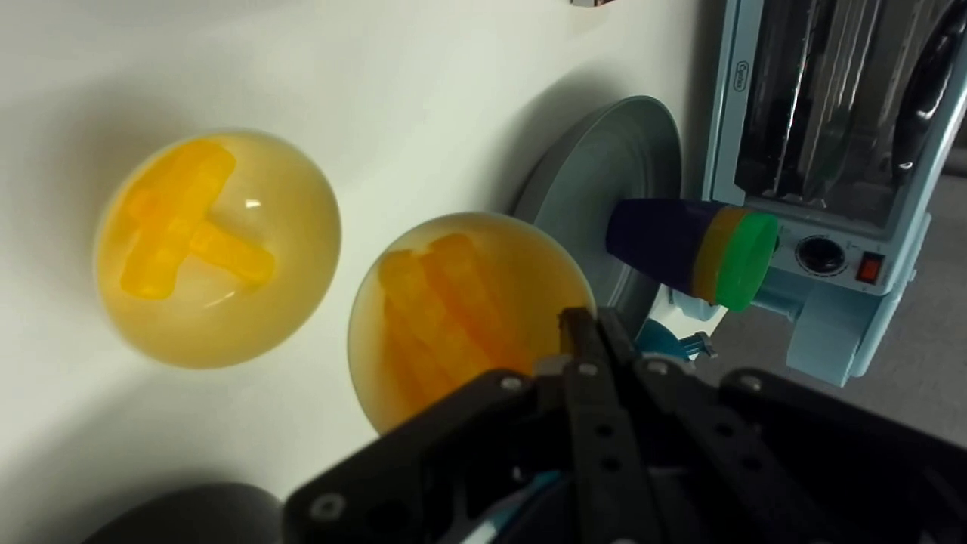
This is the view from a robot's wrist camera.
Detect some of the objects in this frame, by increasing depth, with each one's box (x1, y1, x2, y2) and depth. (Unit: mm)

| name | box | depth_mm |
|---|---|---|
| orange plastic piece | [378, 234, 533, 403] | 161 |
| yellow plastic piece | [120, 140, 274, 300] | 166 |
| pale yellow bowl | [348, 212, 595, 434] | 168 |
| pale yellow bowl | [94, 131, 341, 369] | 194 |
| purple and green cup | [607, 199, 778, 311] | 410 |
| dark gray round object | [514, 97, 681, 335] | 447 |
| light blue toaster oven | [703, 0, 967, 386] | 516 |

